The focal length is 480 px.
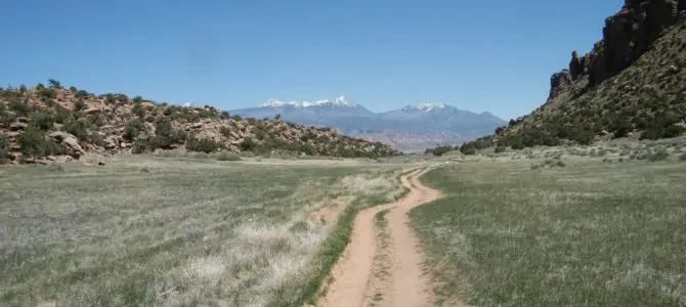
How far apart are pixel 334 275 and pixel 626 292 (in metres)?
6.80

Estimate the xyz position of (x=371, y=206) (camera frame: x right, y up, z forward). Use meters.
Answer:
(1.63, -3.05, 27.73)

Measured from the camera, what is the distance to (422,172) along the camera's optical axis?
2333 inches

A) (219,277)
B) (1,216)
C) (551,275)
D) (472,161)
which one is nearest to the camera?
(551,275)

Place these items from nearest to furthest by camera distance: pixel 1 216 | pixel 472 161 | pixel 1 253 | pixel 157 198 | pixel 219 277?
pixel 219 277 < pixel 1 253 < pixel 1 216 < pixel 157 198 < pixel 472 161

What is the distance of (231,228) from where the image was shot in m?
19.9

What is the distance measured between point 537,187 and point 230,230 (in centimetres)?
1891

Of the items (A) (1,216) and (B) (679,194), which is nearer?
(B) (679,194)

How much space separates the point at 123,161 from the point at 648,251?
199 ft

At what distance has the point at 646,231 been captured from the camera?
13695 mm

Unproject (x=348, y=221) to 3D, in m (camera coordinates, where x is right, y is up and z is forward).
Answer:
(0.25, -3.08, 21.72)

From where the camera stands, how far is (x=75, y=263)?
15.4 m

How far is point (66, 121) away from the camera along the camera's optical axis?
7044 cm

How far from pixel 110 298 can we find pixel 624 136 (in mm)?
80398

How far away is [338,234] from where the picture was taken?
58.6 ft

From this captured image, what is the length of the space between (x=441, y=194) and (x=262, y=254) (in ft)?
64.2

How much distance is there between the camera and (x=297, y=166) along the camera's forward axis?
75.4 meters

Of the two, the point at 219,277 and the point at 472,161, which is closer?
the point at 219,277

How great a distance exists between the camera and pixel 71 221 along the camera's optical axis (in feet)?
75.5

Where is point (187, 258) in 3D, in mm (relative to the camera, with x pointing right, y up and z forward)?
(-4842, -3276, 14977)

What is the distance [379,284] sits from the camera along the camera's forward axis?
11.9 meters

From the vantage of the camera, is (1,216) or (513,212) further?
(1,216)

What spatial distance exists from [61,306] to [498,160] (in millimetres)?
68737
